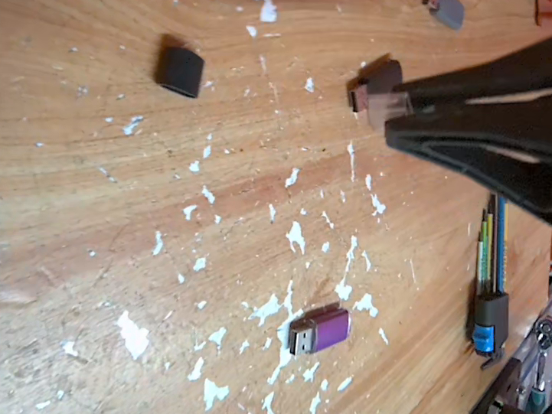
From where this photo was taken, how far away is the surface at (486, 33)?
Options: 84 cm | 21 cm | 42 cm | 169 cm
42 cm

Between the surface at (0, 127) and the surface at (364, 241), what's closest to the camera?
Options: the surface at (0, 127) | the surface at (364, 241)
the surface at (0, 127)

What's the depth to the surface at (309, 48)?
Options: 46 cm | 25 cm | 14 cm
25 cm

Can you tell how far the surface at (225, 374) is from the camera?
Options: 13 cm | 7 cm | 24 cm
24 cm

At what distance from the camera does the surface at (308, 45) appear?
Options: 8 cm | 14 cm | 25 cm
25 cm

Tell me the distance from the viewpoint to the surface at (129, 366).
Options: 42 cm | 20 cm
20 cm

